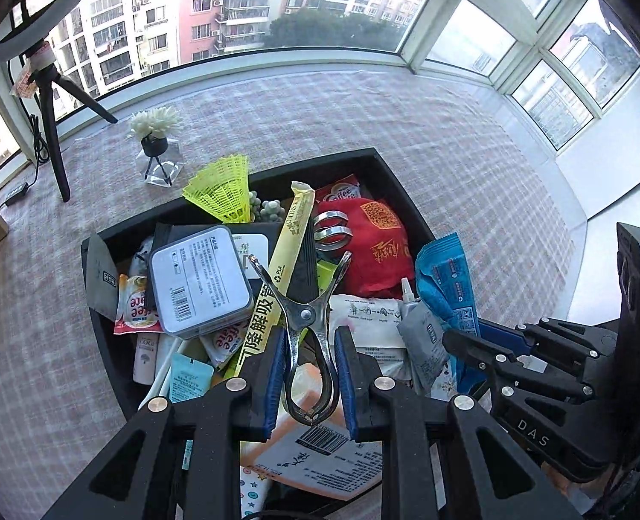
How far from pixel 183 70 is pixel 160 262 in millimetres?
383

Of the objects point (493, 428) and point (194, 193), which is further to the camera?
point (194, 193)

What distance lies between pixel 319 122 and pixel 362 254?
239 mm

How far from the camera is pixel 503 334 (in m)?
0.136

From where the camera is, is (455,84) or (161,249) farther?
(455,84)

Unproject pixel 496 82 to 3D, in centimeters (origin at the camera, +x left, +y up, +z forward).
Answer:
(-80.0, 80.1, 77.1)

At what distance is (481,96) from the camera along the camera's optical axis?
66.5cm

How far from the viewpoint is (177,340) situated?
0.564 ft

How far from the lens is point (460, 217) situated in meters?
0.357

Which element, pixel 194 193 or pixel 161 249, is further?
pixel 194 193

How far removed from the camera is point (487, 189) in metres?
0.415

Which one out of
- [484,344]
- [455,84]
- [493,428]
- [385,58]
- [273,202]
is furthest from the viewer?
[455,84]

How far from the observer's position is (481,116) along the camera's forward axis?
1.851ft

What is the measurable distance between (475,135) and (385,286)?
0.528 meters

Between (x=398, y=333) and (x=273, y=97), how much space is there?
0.379 metres

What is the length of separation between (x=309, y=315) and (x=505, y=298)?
36.3 centimetres

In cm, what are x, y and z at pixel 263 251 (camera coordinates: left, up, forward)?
(4.3, 0.6, 19.7)

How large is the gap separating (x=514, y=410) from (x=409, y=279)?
17.4cm

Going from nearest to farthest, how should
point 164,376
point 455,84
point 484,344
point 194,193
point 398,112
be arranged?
point 484,344 → point 164,376 → point 194,193 → point 398,112 → point 455,84

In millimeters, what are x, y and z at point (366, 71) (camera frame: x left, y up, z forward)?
(-107, 417, 465)

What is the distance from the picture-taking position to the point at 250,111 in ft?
1.084

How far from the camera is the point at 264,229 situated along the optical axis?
20.7 centimetres

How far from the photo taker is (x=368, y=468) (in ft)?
0.443
